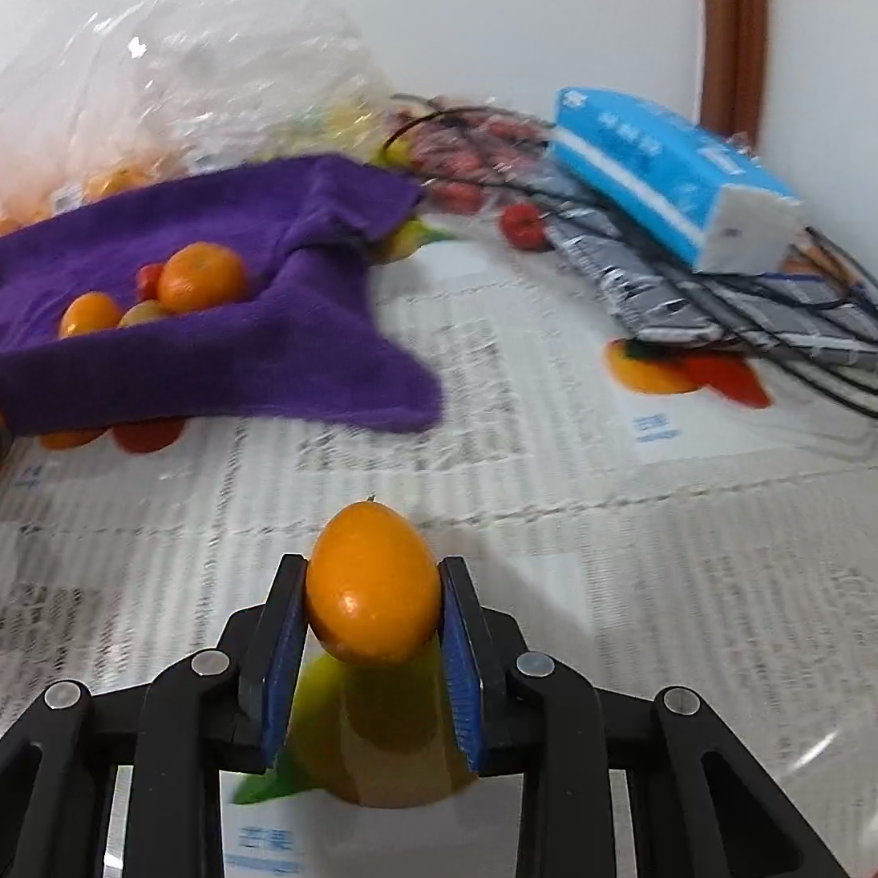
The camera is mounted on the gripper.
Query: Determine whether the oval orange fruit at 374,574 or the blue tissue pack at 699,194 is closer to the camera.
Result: oval orange fruit
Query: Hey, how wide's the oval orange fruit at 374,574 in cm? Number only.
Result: 3.0
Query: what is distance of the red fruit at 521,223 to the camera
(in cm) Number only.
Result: 24.1
